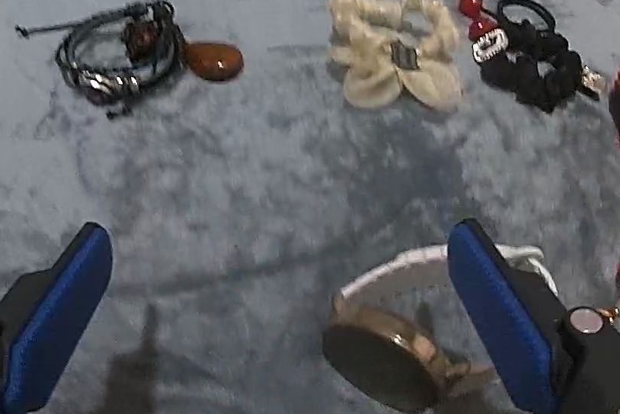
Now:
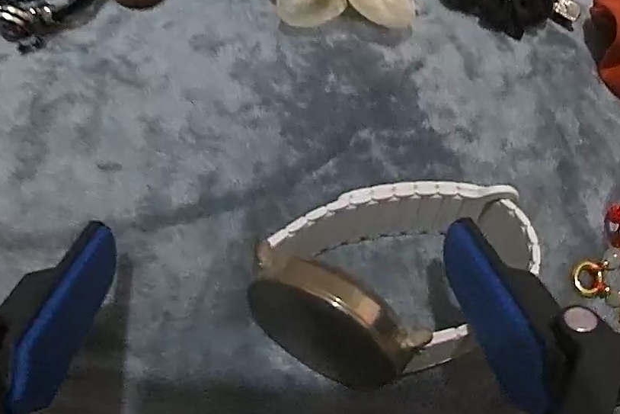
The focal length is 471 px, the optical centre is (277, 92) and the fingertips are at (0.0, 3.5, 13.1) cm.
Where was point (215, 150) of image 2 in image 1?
[292, 215]
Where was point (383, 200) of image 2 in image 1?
[432, 259]
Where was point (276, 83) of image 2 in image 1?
[342, 157]
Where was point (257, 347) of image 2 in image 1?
[326, 379]
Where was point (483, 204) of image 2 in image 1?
[513, 262]
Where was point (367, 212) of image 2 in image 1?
[419, 269]
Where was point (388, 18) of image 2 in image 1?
[438, 100]
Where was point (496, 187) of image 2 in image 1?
[525, 248]
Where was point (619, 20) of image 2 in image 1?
out of view
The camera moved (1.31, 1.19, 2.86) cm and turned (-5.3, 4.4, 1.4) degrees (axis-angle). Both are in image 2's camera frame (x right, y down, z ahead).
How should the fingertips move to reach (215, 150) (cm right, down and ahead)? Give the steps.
Same point in image 1: (292, 215)
Lens distortion: small
Without the rotation = (292, 215) rotated by (5.3, -4.4, -1.4) degrees = (258, 169)
Shift in x = 258 − 215 = 43 px
Pixels from centre = 258 − 277 = -19 px
Depth = (focal length × move right − pixels from centre × move ahead) / shift = (471 × 1.31 − (-19) × 2.86) / 43 = (617.01 − (-54.34)) / 43 = 671.35 / 43 = 15.6 cm
Right of the camera = (x − centre x) × depth / focal length = (215 − 277) × 15.6 / 471 = -2.1 cm
Down from the camera = (y − centre y) × depth / focal length = (150 − 92) × 15.6 / 471 = 1.9 cm
Offset = (right, down, depth) − fingertips = (-2.1, 1.9, 15.6) − (0.0, 3.5, 13.1) = (-2.1, -1.6, 2.5) cm
Is that point where the fingertips would close? no
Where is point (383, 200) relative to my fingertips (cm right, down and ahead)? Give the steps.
Same point in image 1: (432, 259)
Lens distortion: too large to triangulate
Depth ≈ 12.8 cm
Right of the camera = (x − centre x) × depth / focal length = (383 − 277) × 12.8 / 471 = 2.9 cm
Down from the camera = (y − centre y) × depth / focal length = (200 − 92) × 12.8 / 471 = 2.9 cm
Offset = (right, down, depth) − fingertips = (2.9, 2.9, 12.8) − (0.0, 3.5, 13.1) = (2.9, -0.6, -0.3) cm
Is that point where the fingertips would close? maybe
